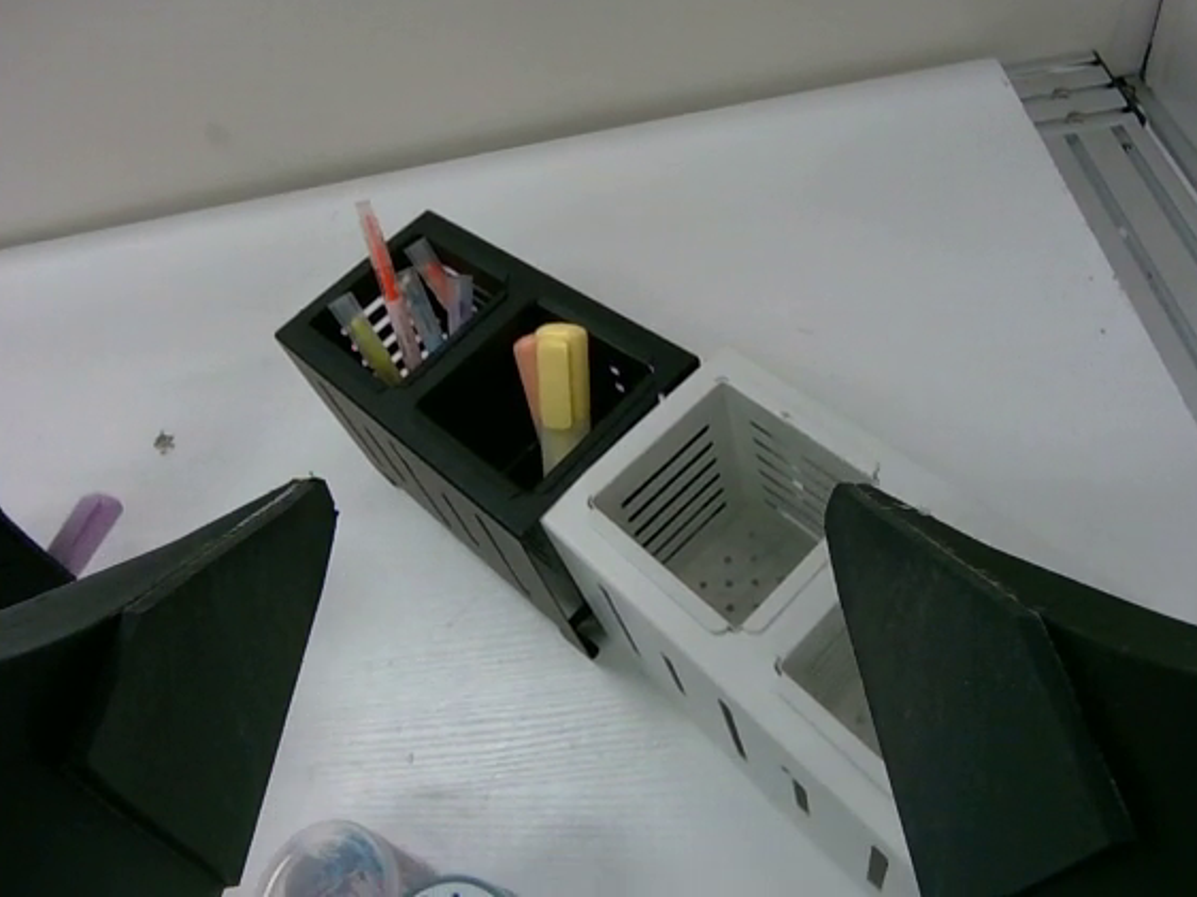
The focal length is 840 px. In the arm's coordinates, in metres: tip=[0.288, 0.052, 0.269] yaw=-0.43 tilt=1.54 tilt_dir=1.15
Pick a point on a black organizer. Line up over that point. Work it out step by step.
Black organizer: at (446, 433)
Where the gripper would land: (729, 822)
Offset right in the picture: about -0.091 m
Offset up in the picture: about 0.127 m
Picture right, in the arm's axes = (cos(yaw), sin(yaw)) = (cos(-0.43), sin(-0.43)) = (0.909, -0.417)
Picture up, in the arm's axes = (-sin(yaw), cos(yaw)) = (0.417, 0.909)
Move = offset right * picture right + offset up * picture up = -0.091 * (0.909, -0.417) + 0.127 * (0.417, 0.909) = (-0.030, 0.153) m
Goal = tip + move = (0.288, 0.052) + (-0.030, 0.153) = (0.258, 0.205) m
Length of the move = sqrt((-0.030)^2 + 0.153^2) = 0.156 m
Lined up before the move (within 0.02 m)? 0.156 >= 0.02, so no
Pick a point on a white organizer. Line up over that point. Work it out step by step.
White organizer: at (689, 535)
Where the gripper would land: (729, 822)
Offset right in the picture: about -0.002 m
Offset up in the picture: about 0.112 m
Picture right, in the arm's axes = (cos(yaw), sin(yaw)) = (cos(-0.43), sin(-0.43)) = (0.909, -0.417)
Picture up, in the arm's axes = (-sin(yaw), cos(yaw)) = (0.417, 0.909)
Move = offset right * picture right + offset up * picture up = -0.002 * (0.909, -0.417) + 0.112 * (0.417, 0.909) = (0.045, 0.103) m
Goal = tip + move = (0.288, 0.052) + (0.045, 0.103) = (0.333, 0.155) m
Length of the move = sqrt(0.045^2 + 0.103^2) = 0.112 m
Lined up before the move (within 0.02 m)? 0.112 >= 0.02, so no
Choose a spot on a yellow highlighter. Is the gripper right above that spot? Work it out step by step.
Yellow highlighter: at (565, 365)
Where the gripper would land: (729, 822)
Offset right in the picture: about -0.040 m
Offset up in the picture: about 0.155 m
Picture right, in the arm's axes = (cos(yaw), sin(yaw)) = (cos(-0.43), sin(-0.43)) = (0.909, -0.417)
Picture up, in the arm's axes = (-sin(yaw), cos(yaw)) = (0.417, 0.909)
Move = offset right * picture right + offset up * picture up = -0.040 * (0.909, -0.417) + 0.155 * (0.417, 0.909) = (0.028, 0.158) m
Goal = tip + move = (0.288, 0.052) + (0.028, 0.158) = (0.316, 0.210) m
Length of the move = sqrt(0.028^2 + 0.158^2) = 0.160 m
Lined up (within 0.02 m)? 0.160 >= 0.02, so no
